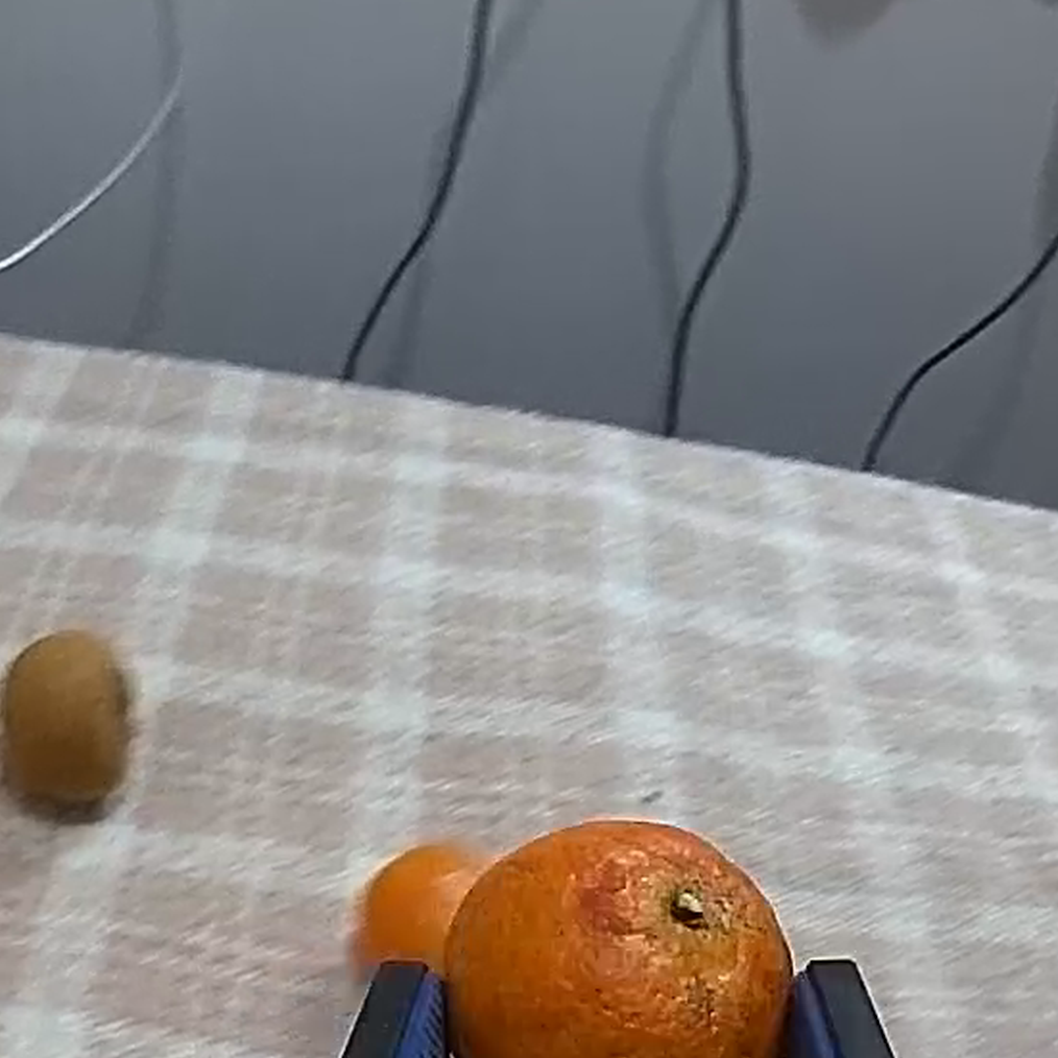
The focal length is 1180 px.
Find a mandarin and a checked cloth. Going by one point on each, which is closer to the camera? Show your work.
Mandarin: at (619, 1024), depth ≈ 10.7 cm
Checked cloth: at (68, 492), depth ≈ 23.4 cm
Depths: 10.7 < 23.4
Closer to the camera: mandarin
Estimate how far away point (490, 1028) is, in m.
0.11
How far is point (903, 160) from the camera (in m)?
0.44
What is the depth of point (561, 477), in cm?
28.2
